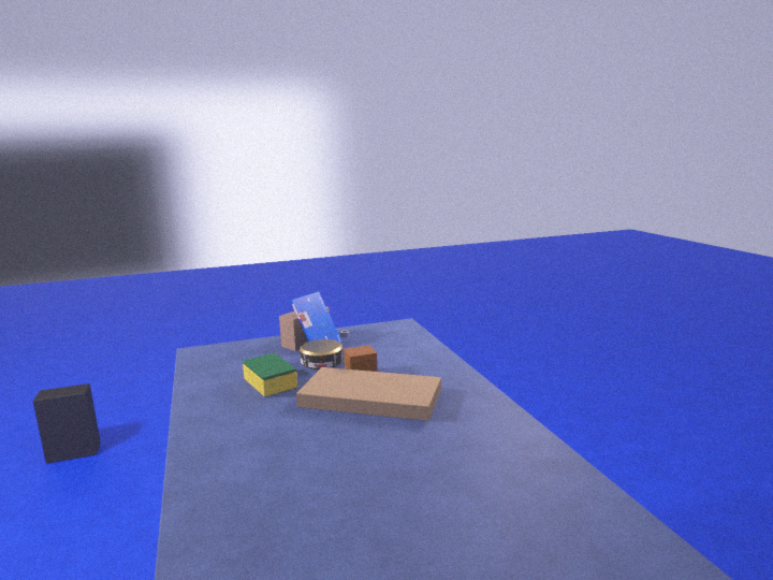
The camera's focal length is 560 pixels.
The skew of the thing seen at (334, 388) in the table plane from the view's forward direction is 74°.
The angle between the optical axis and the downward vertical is 75°.
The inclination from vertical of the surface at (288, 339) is 0°.
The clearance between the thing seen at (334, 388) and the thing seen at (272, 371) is 0.031 metres.
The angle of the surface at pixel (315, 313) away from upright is 32°.
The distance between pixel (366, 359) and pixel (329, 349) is 0.099 metres.
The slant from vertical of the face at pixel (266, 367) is 90°.
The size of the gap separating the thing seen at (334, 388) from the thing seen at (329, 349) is 0.045 metres.
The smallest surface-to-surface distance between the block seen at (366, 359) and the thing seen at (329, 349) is 0.032 metres.
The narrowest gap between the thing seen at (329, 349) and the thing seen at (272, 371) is 0.050 metres.
